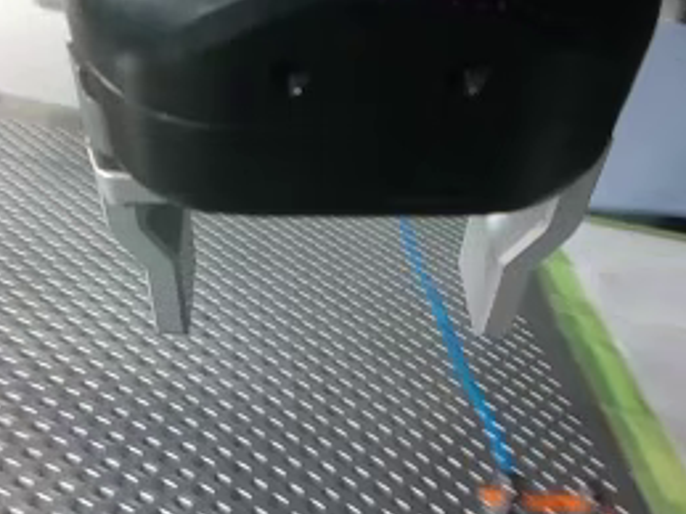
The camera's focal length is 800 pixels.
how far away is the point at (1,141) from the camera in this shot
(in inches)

27.9

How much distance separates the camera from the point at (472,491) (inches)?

18.6

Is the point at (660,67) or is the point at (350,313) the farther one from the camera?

point at (660,67)

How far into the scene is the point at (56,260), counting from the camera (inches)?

22.3

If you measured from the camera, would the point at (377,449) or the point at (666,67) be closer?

point at (377,449)

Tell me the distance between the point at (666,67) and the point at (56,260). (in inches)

36.9

